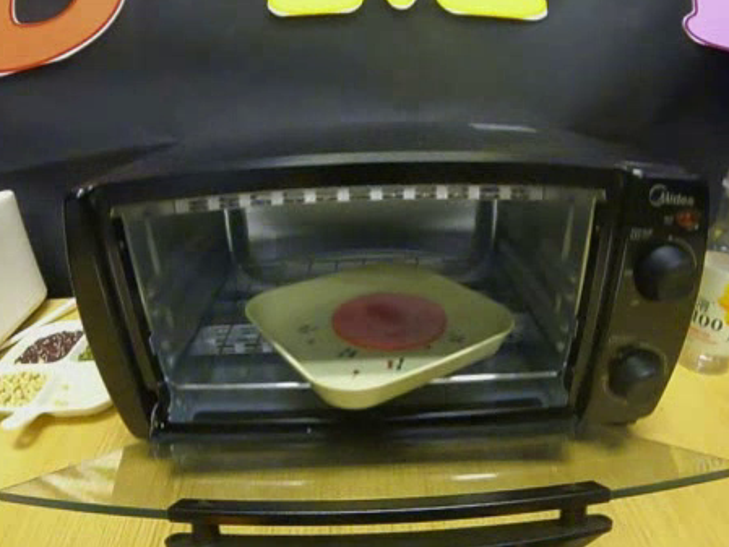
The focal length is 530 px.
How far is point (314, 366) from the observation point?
265 mm

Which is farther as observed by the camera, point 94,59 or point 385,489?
point 94,59

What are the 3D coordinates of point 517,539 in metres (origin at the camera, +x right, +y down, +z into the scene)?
(0.043, 0.084, 0.123)

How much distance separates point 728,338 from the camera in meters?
0.319

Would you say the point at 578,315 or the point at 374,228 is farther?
the point at 374,228

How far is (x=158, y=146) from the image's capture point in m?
0.529

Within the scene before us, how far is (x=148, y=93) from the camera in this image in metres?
0.515

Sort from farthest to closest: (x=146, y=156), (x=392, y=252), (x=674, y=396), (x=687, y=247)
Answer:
(x=146, y=156), (x=392, y=252), (x=674, y=396), (x=687, y=247)

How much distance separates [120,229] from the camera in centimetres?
22.7

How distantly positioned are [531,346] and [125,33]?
0.560 meters

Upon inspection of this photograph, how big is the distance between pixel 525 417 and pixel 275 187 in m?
0.186

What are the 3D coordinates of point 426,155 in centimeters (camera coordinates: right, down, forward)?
(2.5, -5.8, 21.5)

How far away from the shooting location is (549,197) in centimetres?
21.9

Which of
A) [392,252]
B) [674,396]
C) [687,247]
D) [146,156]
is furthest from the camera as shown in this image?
[146,156]

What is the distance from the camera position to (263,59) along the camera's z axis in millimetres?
521

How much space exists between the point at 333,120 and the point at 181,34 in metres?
0.213

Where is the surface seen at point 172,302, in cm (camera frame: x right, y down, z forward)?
(-11.2, 1.6, 28.8)

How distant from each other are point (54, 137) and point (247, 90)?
23.3cm

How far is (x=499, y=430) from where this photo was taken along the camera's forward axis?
0.259 m

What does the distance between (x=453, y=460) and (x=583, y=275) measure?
0.137m

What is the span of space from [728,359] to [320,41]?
0.527 metres

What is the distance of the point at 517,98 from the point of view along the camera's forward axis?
551 millimetres
